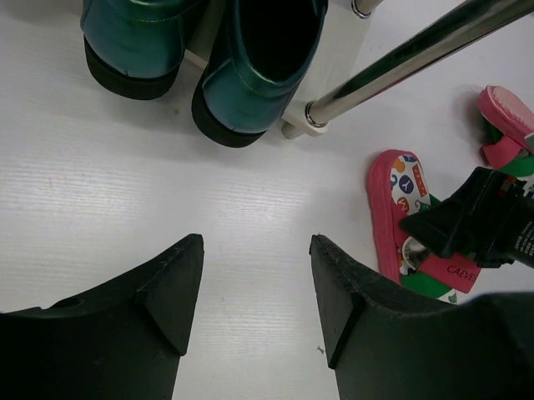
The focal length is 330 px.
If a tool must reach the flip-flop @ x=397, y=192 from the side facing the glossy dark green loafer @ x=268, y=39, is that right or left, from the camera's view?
Left
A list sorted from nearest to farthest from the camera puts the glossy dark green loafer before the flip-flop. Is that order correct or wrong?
Correct
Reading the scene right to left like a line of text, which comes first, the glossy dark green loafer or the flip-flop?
The flip-flop
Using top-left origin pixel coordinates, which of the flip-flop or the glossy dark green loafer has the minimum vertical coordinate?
The glossy dark green loafer
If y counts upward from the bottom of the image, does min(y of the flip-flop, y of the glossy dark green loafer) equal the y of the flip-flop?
Yes
